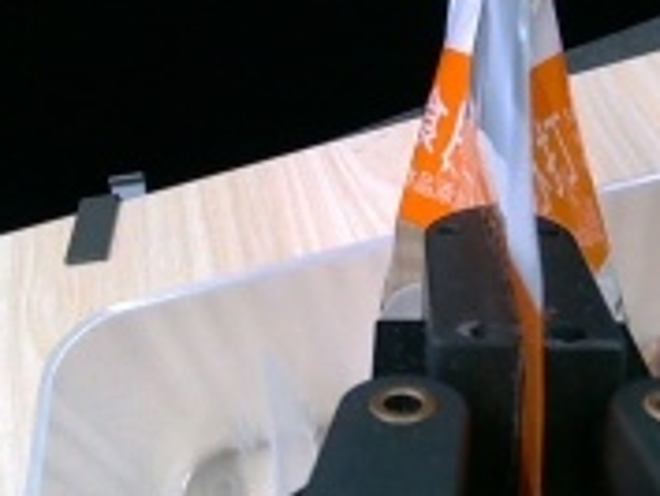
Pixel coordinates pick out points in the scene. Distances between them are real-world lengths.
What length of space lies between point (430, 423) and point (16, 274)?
0.39m

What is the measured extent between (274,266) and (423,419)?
0.679 feet

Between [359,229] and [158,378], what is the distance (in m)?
0.14

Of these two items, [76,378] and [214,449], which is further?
[214,449]

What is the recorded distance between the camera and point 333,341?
30.0 cm

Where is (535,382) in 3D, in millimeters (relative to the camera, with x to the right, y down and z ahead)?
(19, 13, 75)

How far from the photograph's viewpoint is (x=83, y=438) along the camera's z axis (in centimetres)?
26.8

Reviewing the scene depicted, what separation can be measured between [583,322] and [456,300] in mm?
14

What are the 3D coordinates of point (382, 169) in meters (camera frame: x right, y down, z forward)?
(0.028, -0.041, 0.421)

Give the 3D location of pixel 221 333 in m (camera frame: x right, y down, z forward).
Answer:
(-0.037, 0.030, 0.289)

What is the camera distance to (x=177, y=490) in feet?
1.07

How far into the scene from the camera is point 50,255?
1.399ft

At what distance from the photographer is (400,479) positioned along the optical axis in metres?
0.06

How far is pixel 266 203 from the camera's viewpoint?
1.386 ft

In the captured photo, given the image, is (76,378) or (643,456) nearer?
(643,456)

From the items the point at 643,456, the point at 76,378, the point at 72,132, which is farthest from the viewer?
the point at 72,132

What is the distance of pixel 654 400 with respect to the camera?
6.9 centimetres

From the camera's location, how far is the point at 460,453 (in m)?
0.07

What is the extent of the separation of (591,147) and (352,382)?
18.4 cm

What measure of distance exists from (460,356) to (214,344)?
223mm

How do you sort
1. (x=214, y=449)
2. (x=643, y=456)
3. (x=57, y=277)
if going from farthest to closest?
(x=57, y=277) → (x=214, y=449) → (x=643, y=456)

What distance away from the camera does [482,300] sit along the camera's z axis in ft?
0.28

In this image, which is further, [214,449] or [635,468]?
[214,449]
